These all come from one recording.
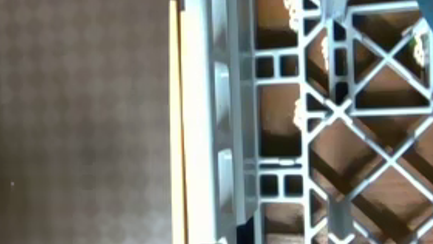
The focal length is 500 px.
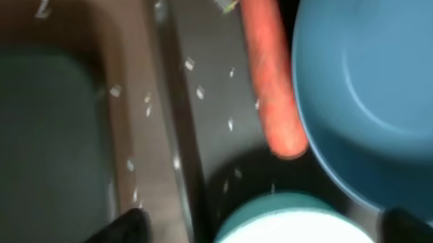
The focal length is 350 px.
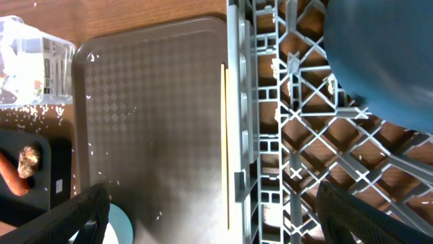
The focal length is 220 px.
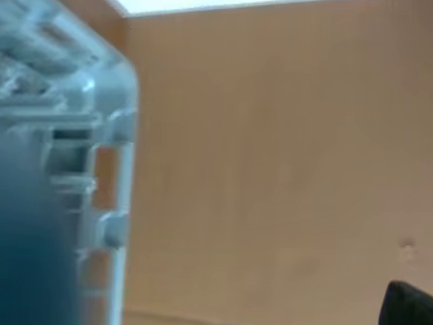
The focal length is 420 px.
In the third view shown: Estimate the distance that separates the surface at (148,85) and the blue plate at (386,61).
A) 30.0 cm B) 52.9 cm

A) 30.0 cm

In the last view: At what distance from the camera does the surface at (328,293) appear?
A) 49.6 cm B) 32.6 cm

A) 49.6 cm

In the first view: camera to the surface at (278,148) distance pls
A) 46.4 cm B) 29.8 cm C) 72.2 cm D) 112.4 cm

B) 29.8 cm

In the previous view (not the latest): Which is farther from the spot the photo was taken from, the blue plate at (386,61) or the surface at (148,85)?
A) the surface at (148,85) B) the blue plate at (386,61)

A) the surface at (148,85)

